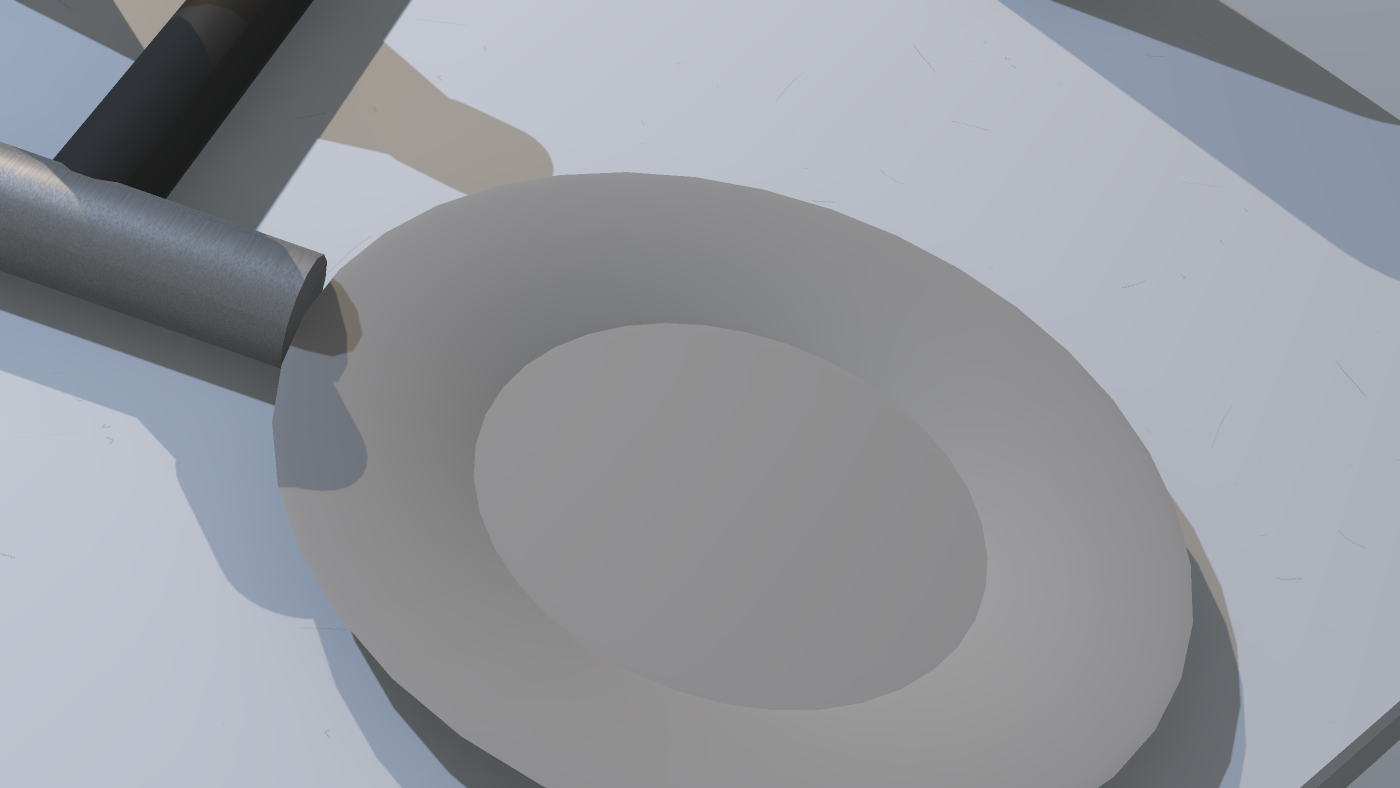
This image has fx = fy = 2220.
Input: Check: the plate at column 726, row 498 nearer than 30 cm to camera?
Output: Nope
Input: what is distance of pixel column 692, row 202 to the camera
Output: 55.5 cm
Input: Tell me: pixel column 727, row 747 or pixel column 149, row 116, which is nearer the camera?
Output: Pixel column 727, row 747
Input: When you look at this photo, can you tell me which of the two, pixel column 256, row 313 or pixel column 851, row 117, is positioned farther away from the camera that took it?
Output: Pixel column 851, row 117
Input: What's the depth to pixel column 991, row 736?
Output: 45.2 cm
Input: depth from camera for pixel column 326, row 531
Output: 44.5 cm
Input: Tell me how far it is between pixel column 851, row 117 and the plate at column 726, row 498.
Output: 17.0 cm
